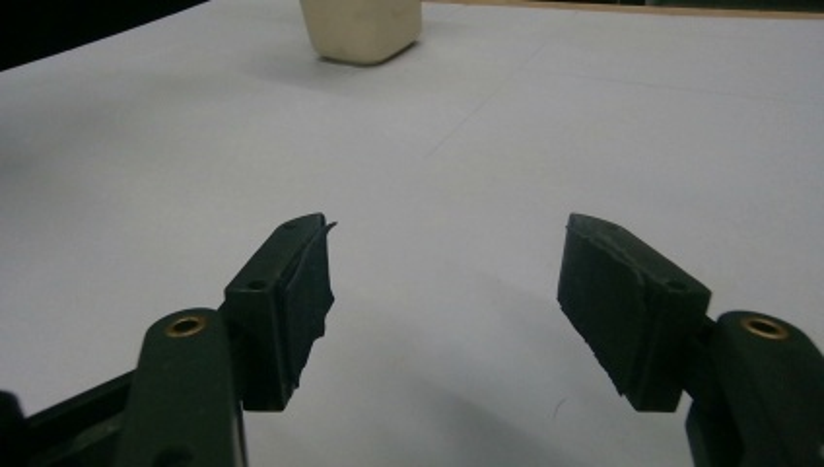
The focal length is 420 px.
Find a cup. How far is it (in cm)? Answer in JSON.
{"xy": [362, 30], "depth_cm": 32.0}
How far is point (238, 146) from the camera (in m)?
0.27
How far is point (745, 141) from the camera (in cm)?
21.3
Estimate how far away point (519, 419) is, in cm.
12.3
